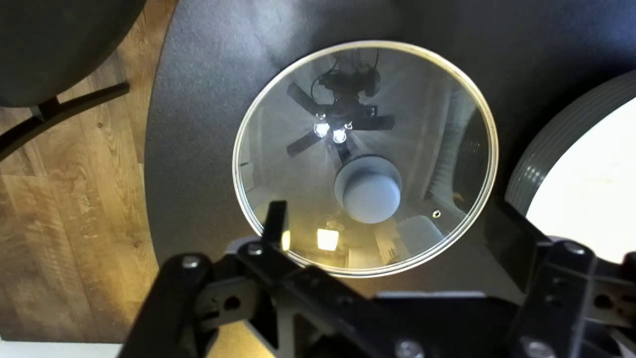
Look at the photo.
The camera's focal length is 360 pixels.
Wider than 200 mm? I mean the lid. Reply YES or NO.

YES

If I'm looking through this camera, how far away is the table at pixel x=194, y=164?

Its depth is about 369 mm.

